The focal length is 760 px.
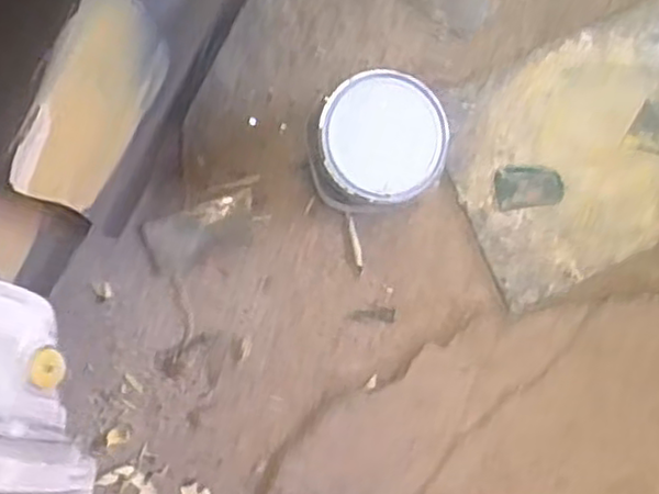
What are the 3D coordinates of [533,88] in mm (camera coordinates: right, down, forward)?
(290, -225, 1069)

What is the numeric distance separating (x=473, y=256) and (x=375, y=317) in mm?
163

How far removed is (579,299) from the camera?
1.06m

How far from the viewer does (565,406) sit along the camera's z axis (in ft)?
3.44

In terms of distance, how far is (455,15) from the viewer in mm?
1069

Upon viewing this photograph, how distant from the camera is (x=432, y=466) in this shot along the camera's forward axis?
1.03m

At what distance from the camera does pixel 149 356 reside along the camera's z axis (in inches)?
40.09

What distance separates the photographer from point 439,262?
1050 millimetres

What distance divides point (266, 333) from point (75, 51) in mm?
738

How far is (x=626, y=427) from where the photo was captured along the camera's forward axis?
3.454 ft

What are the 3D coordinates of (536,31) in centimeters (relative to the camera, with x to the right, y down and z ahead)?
(29.6, -30.7, 107.9)

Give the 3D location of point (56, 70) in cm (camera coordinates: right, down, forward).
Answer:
(-11.0, -7.1, 31.9)

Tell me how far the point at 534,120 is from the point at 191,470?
68.1 cm

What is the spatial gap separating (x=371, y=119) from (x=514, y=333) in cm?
38.5

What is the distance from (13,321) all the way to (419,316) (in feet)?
2.67

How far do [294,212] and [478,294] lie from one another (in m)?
0.28

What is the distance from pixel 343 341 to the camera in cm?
105.0

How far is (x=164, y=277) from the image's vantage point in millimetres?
1022
